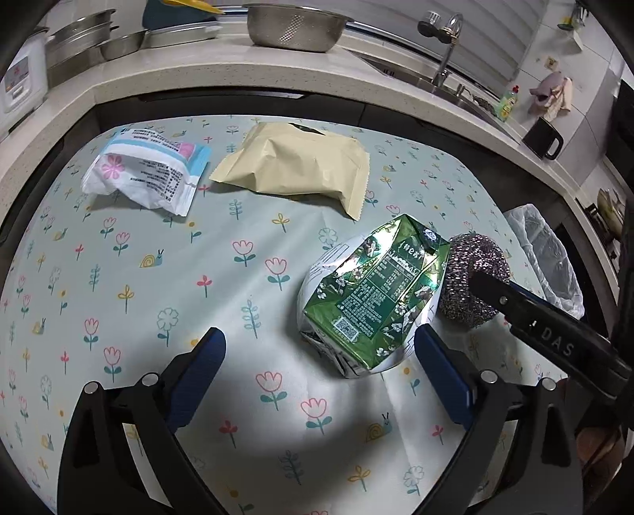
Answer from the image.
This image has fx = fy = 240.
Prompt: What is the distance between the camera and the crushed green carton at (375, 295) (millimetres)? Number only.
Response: 142

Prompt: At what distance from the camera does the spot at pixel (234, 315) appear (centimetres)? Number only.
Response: 14.4

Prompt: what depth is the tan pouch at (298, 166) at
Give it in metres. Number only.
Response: 0.196

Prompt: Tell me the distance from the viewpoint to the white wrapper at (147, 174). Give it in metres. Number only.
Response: 0.154

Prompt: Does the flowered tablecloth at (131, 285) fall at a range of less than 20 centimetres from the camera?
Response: yes

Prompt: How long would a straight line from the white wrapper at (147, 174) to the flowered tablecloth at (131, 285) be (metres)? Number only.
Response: 0.090

